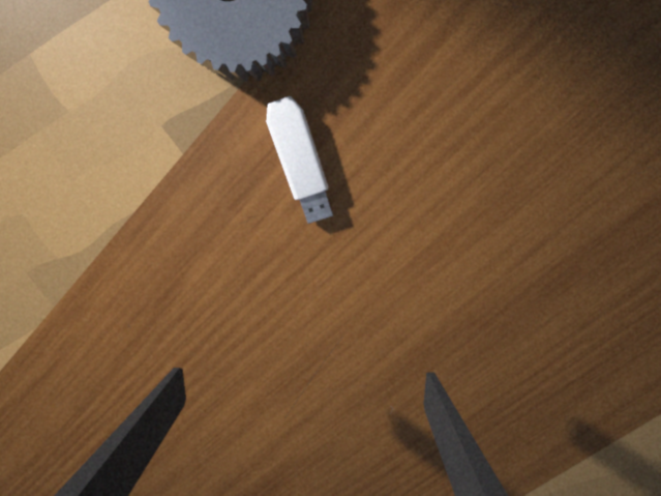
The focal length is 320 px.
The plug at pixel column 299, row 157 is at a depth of 133 mm.
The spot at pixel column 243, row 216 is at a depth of 150 mm.
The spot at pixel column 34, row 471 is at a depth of 199 mm.
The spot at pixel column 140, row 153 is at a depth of 141 mm.
